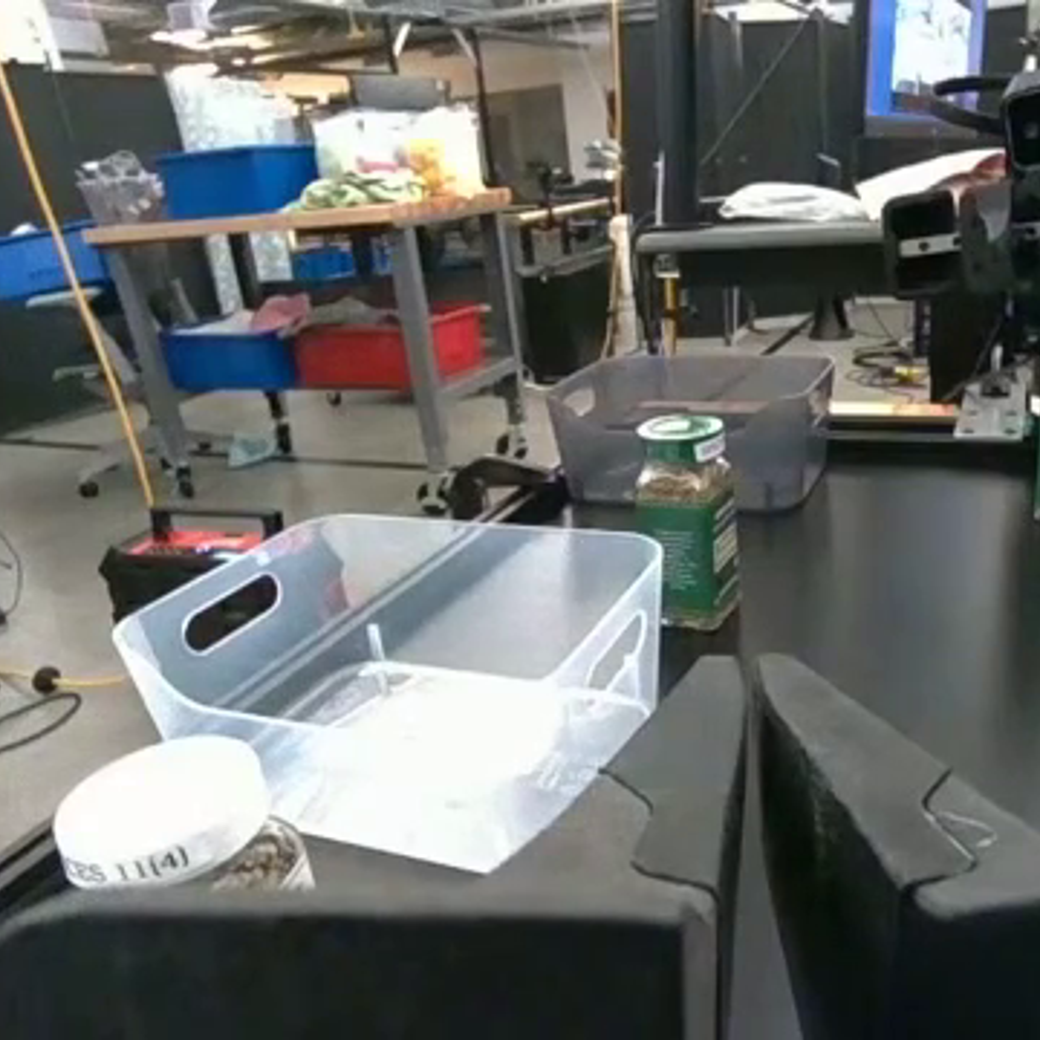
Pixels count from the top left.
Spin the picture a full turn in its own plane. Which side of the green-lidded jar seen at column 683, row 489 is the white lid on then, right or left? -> left
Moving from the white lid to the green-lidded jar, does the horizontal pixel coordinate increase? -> yes
